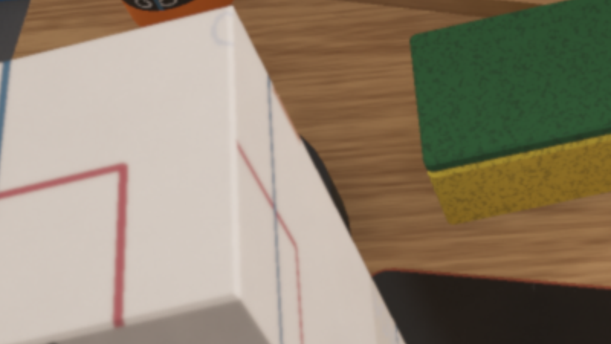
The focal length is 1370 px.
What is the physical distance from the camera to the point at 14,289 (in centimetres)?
21.8

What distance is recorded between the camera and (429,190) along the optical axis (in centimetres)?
49.5

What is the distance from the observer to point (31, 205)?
0.744 ft

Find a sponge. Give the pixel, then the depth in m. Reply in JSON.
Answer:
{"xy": [553, 103], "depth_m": 0.451}

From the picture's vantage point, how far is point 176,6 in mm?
567

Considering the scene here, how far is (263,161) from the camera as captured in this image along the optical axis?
23.8 cm

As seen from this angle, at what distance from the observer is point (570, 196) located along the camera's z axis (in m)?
0.470
